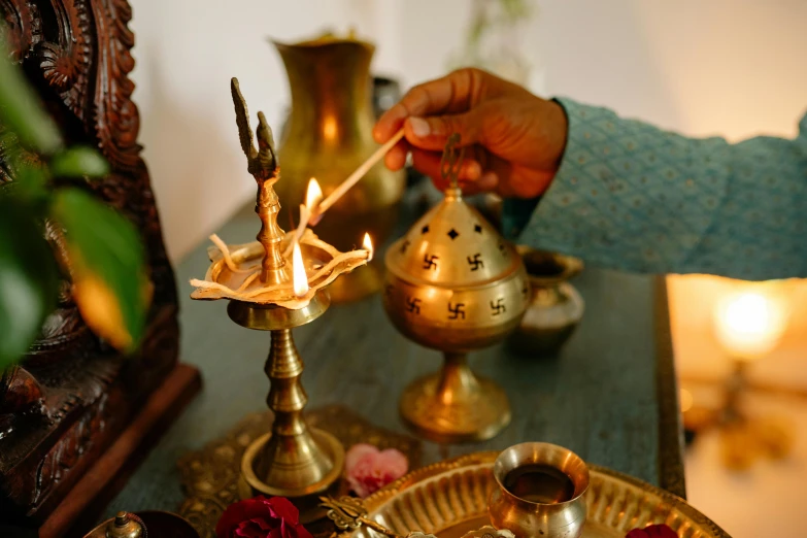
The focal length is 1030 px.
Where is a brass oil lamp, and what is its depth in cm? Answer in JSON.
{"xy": [280, 307], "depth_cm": 55.6}
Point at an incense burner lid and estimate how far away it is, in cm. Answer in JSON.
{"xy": [452, 248], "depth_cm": 64.7}
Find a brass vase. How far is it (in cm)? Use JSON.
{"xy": [337, 149], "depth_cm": 79.6}
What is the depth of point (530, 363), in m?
0.760
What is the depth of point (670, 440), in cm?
67.6
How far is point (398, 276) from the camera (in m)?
0.661
